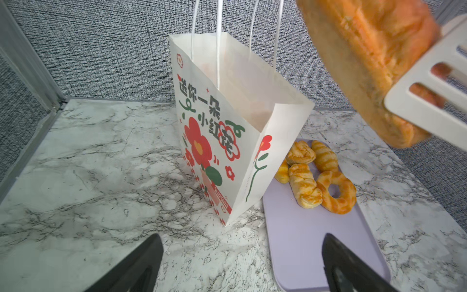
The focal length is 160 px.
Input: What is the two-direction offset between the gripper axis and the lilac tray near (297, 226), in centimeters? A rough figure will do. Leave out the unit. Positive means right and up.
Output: [14, -23]
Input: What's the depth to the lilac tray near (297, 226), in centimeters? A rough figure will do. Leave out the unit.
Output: 38
